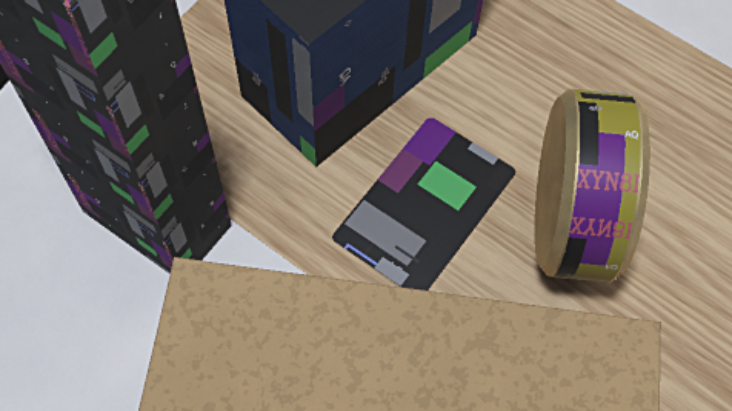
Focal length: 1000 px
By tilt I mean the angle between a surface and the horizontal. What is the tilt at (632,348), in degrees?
Approximately 0°
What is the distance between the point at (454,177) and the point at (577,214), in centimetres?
Approximately 9.9 cm
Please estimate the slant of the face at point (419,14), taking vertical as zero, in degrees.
Approximately 0°
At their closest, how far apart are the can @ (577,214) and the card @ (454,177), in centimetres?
Approximately 1.4 cm
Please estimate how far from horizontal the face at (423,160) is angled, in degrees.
Approximately 0°
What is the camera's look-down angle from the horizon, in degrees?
Approximately 64°
